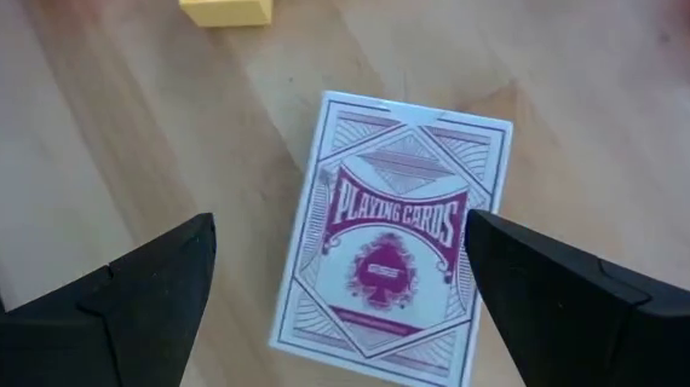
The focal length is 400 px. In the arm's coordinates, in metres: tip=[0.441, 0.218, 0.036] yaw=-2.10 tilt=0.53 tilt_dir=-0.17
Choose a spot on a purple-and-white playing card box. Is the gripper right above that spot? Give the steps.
Purple-and-white playing card box: at (394, 236)
Spot straight below the gripper: (359, 230)
Gap right in the picture ≈ 0.012 m
Gap up in the picture ≈ -0.002 m
Picture right, in the arm's axes = (cos(yaw), sin(yaw)) = (cos(-2.10), sin(-2.10)) = (-0.505, -0.863)
Picture up, in the arm's axes = (-sin(yaw), cos(yaw)) = (0.863, -0.505)
Move = gap right × picture right + gap up × picture up = 0.012 × (-0.505, -0.863) + (-0.002) × (0.863, -0.505) = (-0.008, -0.009) m
Goal = tip + move = (0.441, 0.218) + (-0.008, -0.009) = (0.433, 0.209) m
Length of the move = √((-0.008)² + (-0.009)²) = 0.012 m
Lined up (within 0.02 m)? 0.012 < 0.02, so yes
